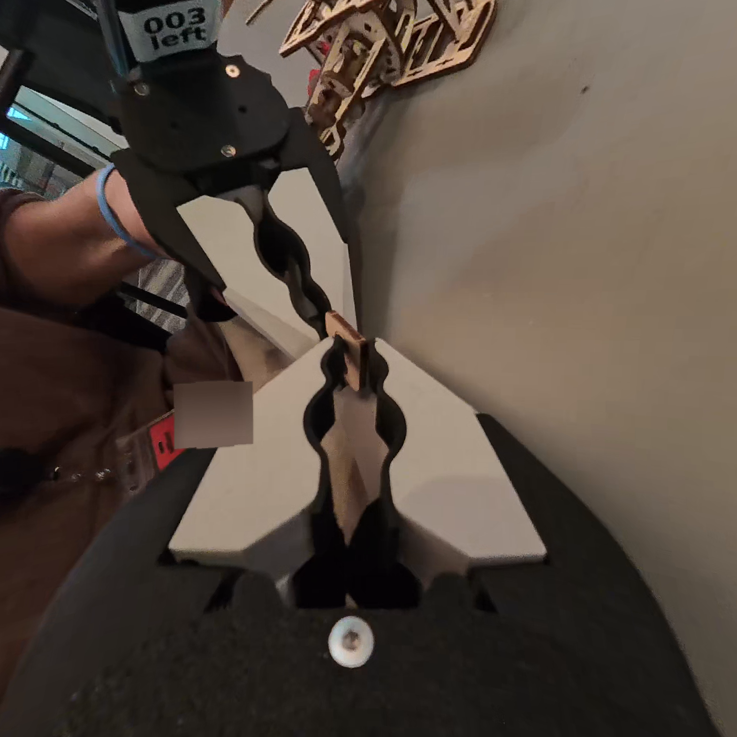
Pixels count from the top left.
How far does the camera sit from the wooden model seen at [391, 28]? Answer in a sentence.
The wooden model seen at [391, 28] is at a depth of 20.3 centimetres.
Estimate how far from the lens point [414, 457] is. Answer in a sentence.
In this image, the depth of point [414, 457] is roughly 8.3 centimetres.
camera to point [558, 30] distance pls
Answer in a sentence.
Seen from the camera, point [558, 30] lies at a depth of 16.5 centimetres.
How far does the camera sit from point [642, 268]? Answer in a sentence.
Relative to the camera, point [642, 268] sits at a depth of 11.5 centimetres.
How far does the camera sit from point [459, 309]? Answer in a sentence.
The photo places point [459, 309] at a depth of 15.4 centimetres.
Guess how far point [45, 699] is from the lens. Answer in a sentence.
The depth of point [45, 699] is 4.5 centimetres.
